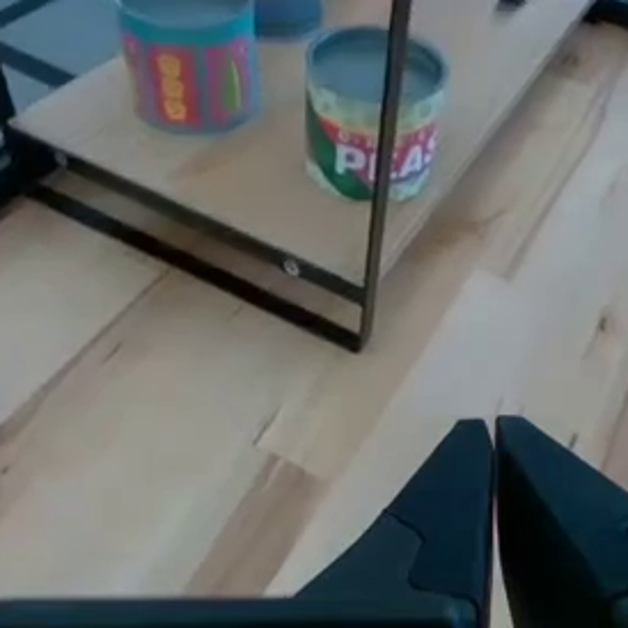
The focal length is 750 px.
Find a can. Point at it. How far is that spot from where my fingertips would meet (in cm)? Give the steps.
Where the fingertips would meet: at (491, 452), depth: about 11.0 cm
Can: at (182, 3), depth: about 34.9 cm
Forward = object depth - fingertip depth = 34.9 - 11.0 = 23.9 cm
Right of the fingertips: about -12.4 cm
Down from the fingertips: about -17.0 cm
Distance = sqrt(forward^2 + right^2 + down^2) = sqrt(23.9^2 + (-12.4)^2 + (-17.0)^2) = 31.8 cm
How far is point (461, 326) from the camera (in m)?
0.373
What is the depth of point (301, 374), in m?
0.340
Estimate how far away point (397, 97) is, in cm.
24.6
